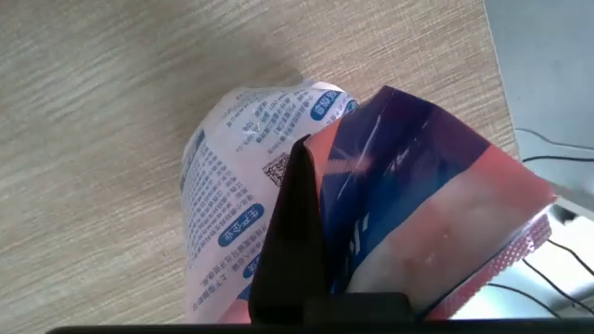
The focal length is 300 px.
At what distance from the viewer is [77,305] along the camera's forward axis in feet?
0.69

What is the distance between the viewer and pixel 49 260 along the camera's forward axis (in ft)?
0.65

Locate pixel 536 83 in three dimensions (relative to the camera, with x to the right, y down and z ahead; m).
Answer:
(0.726, -0.249, 0.906)

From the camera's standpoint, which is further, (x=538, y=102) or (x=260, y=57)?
(x=538, y=102)

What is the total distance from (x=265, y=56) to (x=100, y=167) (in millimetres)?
119

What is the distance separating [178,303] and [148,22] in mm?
184

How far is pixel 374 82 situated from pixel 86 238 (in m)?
0.21

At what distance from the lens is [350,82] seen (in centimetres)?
17.5

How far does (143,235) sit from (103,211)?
2.8 cm

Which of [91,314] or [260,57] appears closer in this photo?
[260,57]

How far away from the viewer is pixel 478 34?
0.17m

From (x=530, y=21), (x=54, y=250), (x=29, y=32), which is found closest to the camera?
(x=29, y=32)

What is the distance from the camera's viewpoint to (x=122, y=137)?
177 mm

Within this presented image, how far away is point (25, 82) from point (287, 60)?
0.473 feet

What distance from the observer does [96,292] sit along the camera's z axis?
0.686 feet

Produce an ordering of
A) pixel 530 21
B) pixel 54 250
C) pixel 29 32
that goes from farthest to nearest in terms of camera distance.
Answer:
pixel 530 21 > pixel 54 250 > pixel 29 32

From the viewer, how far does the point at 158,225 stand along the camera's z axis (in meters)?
0.20

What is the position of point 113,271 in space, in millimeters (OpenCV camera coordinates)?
(-124, 72, 204)

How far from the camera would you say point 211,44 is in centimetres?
16.4

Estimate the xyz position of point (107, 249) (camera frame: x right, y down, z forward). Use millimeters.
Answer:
(-125, 55, 199)

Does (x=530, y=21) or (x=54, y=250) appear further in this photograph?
(x=530, y=21)

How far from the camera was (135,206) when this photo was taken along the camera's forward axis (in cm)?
19.0
